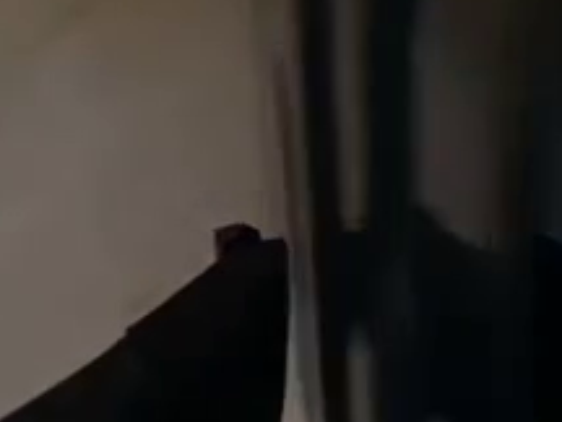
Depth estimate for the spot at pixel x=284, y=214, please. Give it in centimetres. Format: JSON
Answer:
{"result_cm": 18.7}
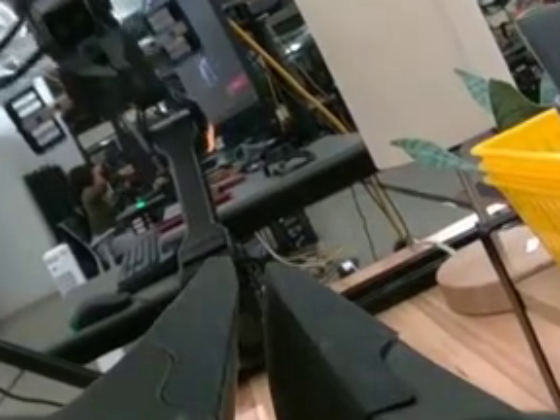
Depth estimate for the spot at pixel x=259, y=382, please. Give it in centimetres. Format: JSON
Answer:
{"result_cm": 73.0}
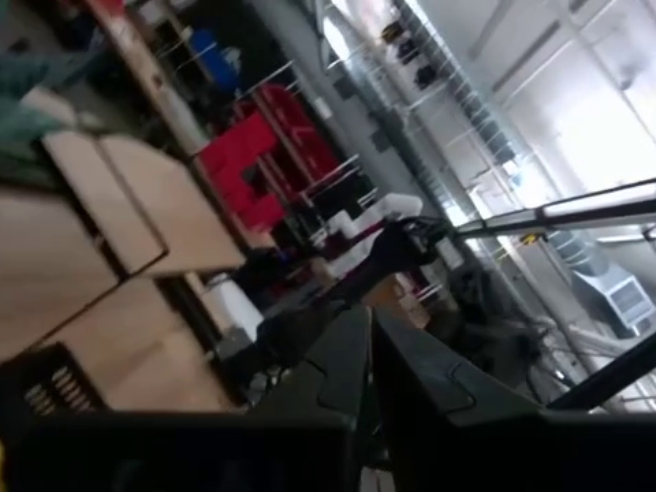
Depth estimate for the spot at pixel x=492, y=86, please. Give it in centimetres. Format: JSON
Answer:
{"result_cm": 385.5}
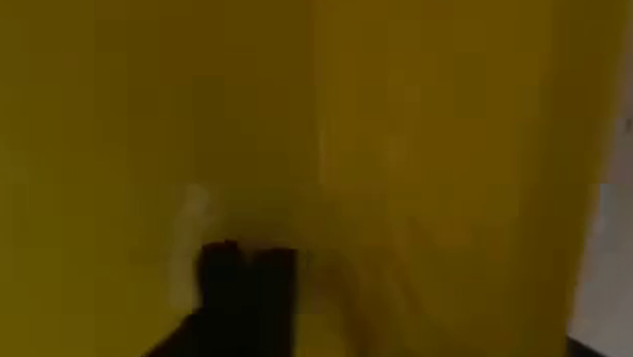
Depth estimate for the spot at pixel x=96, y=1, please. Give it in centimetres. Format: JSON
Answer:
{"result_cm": 10.6}
